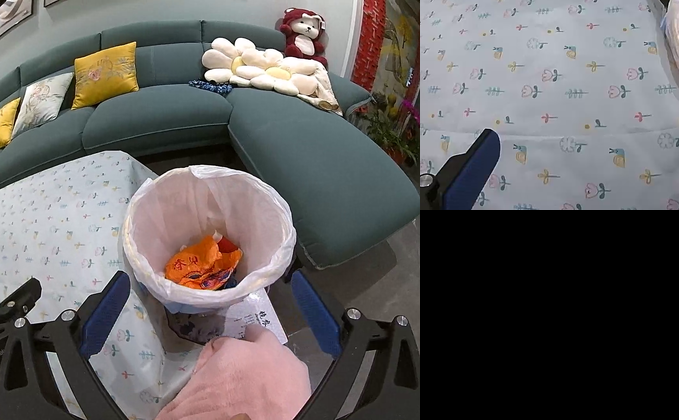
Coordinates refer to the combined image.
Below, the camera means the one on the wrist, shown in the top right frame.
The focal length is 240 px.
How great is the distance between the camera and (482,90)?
0.287 metres

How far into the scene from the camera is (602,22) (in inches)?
11.52

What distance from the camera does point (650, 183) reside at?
0.676 ft

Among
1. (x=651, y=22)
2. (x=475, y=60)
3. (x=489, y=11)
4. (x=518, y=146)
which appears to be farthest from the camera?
(x=489, y=11)

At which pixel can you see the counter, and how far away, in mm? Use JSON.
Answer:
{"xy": [532, 48], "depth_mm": 297}

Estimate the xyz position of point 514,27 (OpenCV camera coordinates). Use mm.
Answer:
(-50, -105, 320)

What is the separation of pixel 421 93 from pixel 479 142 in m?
0.250

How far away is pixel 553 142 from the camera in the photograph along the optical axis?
0.244 metres

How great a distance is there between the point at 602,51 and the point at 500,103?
135mm

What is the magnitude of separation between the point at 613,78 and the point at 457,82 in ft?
0.642

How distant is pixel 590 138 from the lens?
0.237m

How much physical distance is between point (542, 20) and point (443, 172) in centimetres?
26.9

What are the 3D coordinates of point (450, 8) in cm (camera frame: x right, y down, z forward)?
(-17.8, -15.7, 37.3)

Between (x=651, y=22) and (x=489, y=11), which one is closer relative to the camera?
(x=651, y=22)

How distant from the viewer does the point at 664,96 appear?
0.233 meters

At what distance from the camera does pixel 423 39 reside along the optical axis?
35.4cm

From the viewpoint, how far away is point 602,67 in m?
0.266

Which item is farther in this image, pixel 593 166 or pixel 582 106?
pixel 582 106
